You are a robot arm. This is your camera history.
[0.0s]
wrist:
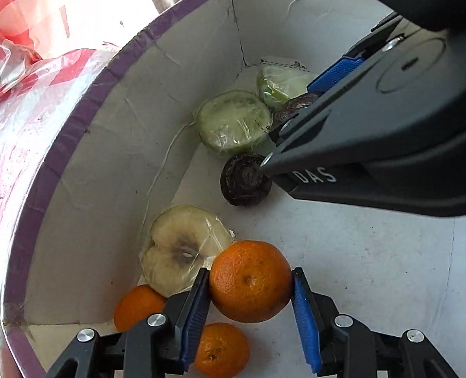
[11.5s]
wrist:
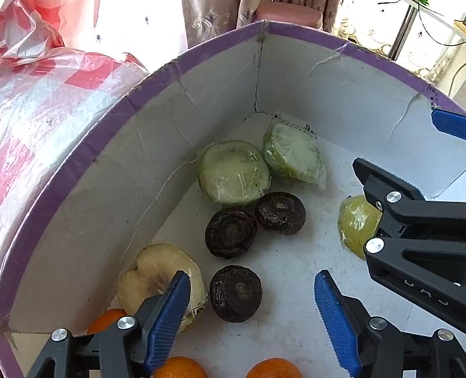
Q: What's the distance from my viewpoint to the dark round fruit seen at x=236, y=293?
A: The depth at the dark round fruit seen at x=236, y=293 is 14.9 centimetres.
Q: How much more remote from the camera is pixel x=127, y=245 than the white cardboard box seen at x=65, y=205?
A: The depth of pixel x=127, y=245 exceeds that of the white cardboard box seen at x=65, y=205 by 6.3 centimetres.
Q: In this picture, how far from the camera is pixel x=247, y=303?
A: Seen from the camera, pixel x=247, y=303 lies at a depth of 14.8 centimetres.
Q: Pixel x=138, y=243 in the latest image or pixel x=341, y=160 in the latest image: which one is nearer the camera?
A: The nearer to the camera, of pixel x=138, y=243 in the latest image and pixel x=341, y=160 in the latest image, is pixel x=138, y=243 in the latest image.
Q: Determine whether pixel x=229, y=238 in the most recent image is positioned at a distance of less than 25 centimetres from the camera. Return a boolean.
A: True
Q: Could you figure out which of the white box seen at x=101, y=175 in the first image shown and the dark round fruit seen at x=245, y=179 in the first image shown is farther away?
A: Comparing the white box seen at x=101, y=175 in the first image shown with the dark round fruit seen at x=245, y=179 in the first image shown, the object at greater depth is the dark round fruit.
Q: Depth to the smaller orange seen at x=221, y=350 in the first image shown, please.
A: Looking through the camera, the smaller orange seen at x=221, y=350 in the first image shown is about 11.5 centimetres away.
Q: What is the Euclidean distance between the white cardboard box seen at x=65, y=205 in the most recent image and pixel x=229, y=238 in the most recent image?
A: The distance from the white cardboard box seen at x=65, y=205 in the most recent image to pixel x=229, y=238 in the most recent image is 11.5 centimetres.
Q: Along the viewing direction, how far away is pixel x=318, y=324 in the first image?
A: By my estimate, pixel x=318, y=324 in the first image is 6.9 centimetres from the camera.
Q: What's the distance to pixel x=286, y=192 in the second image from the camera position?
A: The camera sees pixel x=286, y=192 in the second image at a depth of 19.9 centimetres.
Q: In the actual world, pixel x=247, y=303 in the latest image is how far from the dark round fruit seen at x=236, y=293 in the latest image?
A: Measured point to point, pixel x=247, y=303 in the latest image and the dark round fruit seen at x=236, y=293 in the latest image are 1.0 centimetres apart.
